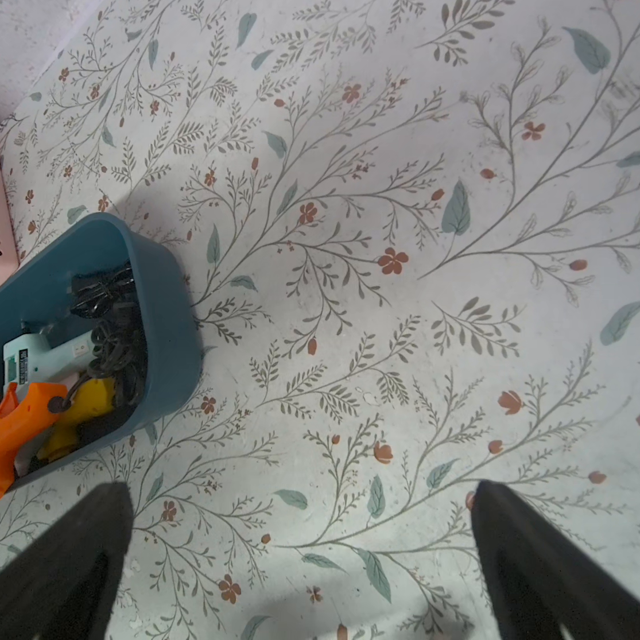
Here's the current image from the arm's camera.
The separation between the fingertips and the teal storage box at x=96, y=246 measures 32.0 centimeters.
